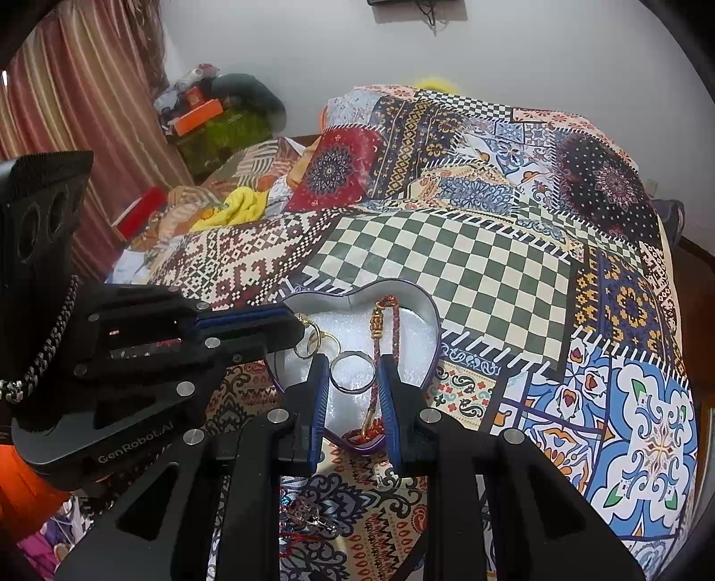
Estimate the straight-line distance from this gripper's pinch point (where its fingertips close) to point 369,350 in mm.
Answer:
25

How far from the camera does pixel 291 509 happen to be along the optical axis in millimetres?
110

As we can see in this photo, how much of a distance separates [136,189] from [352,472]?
1.924 meters

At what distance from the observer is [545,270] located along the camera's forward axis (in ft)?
0.569

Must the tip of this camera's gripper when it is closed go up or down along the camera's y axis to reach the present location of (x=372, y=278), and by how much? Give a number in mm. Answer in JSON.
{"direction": "up", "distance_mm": 50}

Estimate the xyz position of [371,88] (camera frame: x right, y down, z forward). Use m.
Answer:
(0.054, -0.497, 0.526)

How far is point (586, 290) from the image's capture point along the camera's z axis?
15.8cm

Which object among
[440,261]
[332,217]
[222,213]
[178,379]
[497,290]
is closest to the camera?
[178,379]

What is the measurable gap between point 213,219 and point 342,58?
1.149 meters

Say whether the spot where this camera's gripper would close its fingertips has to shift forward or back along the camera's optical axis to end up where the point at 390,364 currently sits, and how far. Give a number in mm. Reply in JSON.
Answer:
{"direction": "back", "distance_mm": 19}

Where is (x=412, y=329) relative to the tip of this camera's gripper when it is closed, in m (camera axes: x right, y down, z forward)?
(0.035, -0.018, 0.021)

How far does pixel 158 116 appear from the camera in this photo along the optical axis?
115.0 centimetres

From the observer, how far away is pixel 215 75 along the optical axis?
1.071 m

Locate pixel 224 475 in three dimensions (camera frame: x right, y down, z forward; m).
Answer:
(-0.036, 0.053, 0.062)

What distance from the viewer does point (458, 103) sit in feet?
1.665

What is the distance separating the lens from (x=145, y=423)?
0.205ft

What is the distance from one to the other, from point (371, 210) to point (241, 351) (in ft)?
0.652

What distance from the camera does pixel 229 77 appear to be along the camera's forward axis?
3.501 ft

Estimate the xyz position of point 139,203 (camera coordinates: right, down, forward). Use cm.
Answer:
(-90.6, -39.9, 89.5)

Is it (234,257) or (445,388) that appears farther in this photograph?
(234,257)

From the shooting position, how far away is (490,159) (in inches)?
15.20

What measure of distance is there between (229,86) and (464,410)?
168.3 centimetres

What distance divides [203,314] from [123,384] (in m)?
0.057

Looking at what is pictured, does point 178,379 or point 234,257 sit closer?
point 178,379

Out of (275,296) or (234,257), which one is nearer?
(275,296)

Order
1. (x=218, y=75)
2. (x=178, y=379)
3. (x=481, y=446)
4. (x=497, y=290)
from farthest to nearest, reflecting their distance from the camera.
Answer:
1. (x=218, y=75)
2. (x=497, y=290)
3. (x=178, y=379)
4. (x=481, y=446)

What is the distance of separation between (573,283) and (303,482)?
232mm
